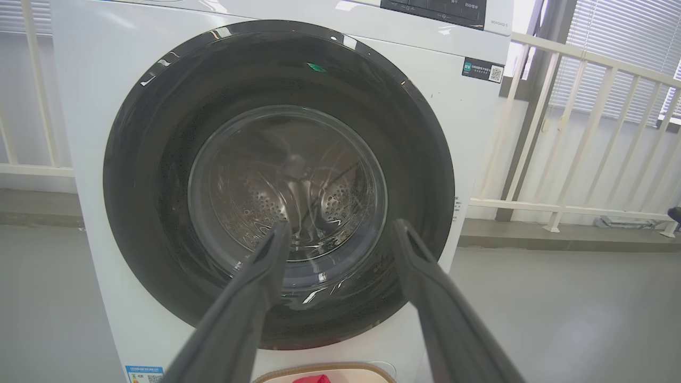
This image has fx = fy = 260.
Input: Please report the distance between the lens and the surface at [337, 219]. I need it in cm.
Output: 44.4 cm
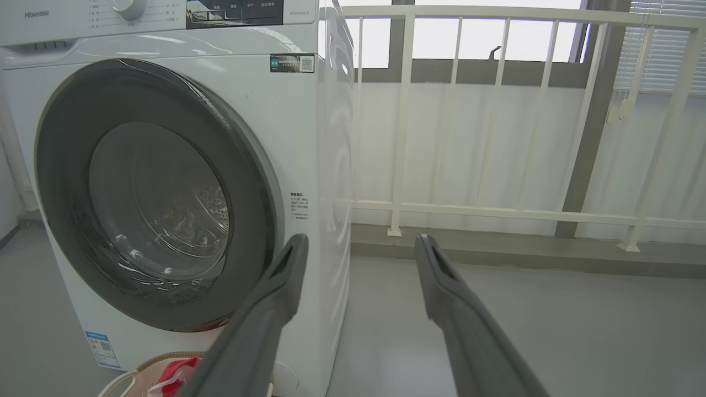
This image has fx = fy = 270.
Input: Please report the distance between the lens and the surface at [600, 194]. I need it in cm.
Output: 117.1 cm
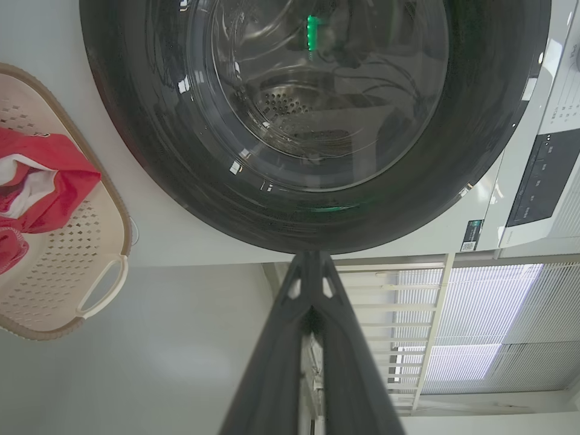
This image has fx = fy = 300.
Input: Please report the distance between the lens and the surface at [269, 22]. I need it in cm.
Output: 35.4 cm
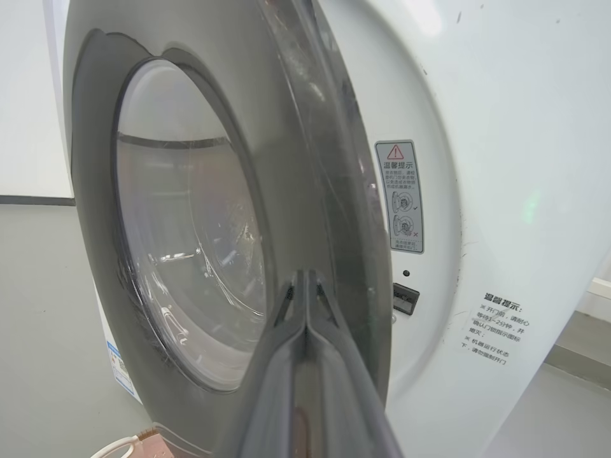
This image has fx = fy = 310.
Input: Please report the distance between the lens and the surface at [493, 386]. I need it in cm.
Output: 21.5 cm
